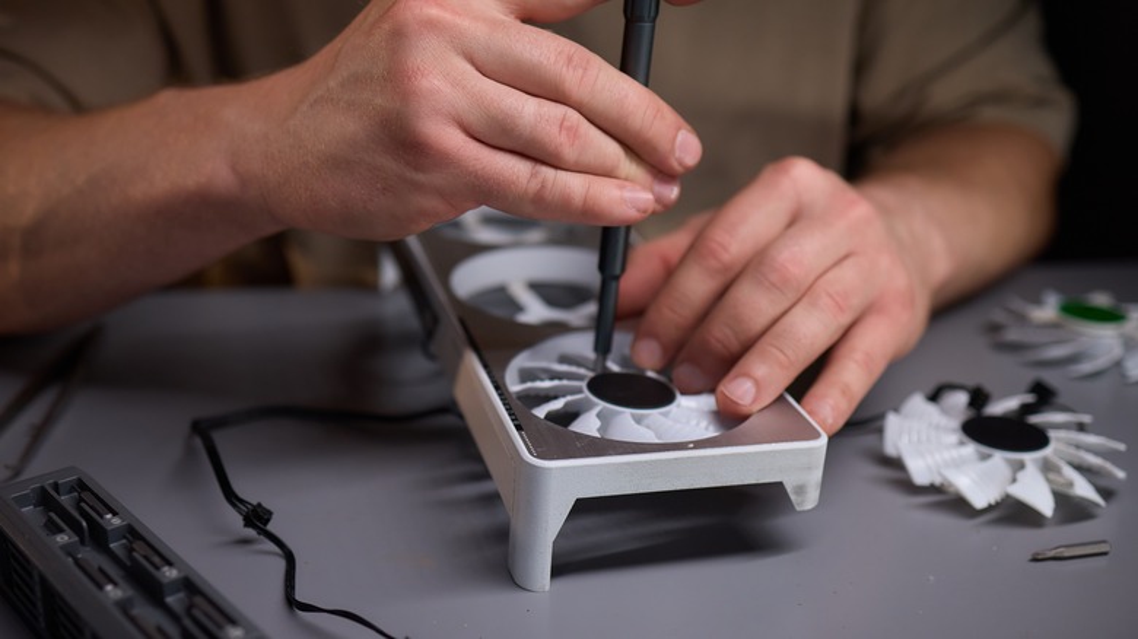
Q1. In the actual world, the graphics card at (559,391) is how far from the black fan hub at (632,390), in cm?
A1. Approx. 3.2 centimetres.

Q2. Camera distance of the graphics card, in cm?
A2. Approx. 72.2 centimetres.

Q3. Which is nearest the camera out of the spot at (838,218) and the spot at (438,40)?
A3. The spot at (438,40).

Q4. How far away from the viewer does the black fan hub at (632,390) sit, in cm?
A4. Approx. 71.8 centimetres.

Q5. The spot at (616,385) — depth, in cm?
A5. Approx. 72.0 centimetres.

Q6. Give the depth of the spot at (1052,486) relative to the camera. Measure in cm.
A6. Approx. 73.5 centimetres.

